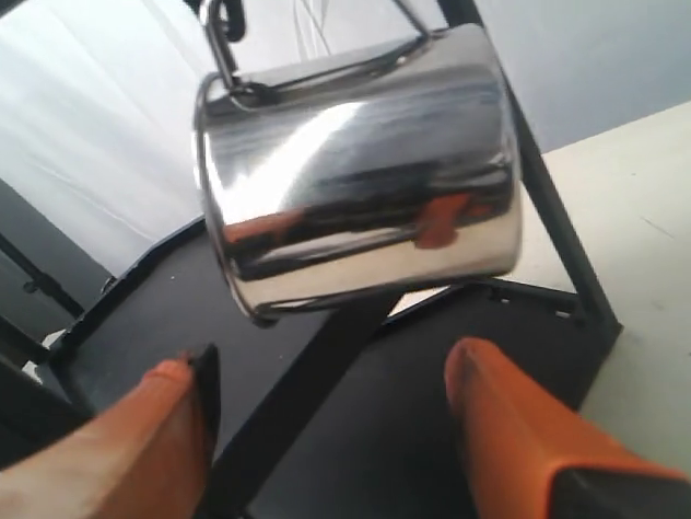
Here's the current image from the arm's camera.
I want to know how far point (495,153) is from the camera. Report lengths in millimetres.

Looks like 131 mm.

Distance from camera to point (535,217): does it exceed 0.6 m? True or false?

False

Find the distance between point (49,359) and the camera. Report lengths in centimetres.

Somewhere near 33.1 cm.

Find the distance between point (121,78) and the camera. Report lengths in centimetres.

Roughly 68.4 cm.

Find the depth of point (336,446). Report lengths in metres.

Approximately 0.374 m.

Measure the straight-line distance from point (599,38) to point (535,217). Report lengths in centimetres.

My estimate is 18.3 cm.

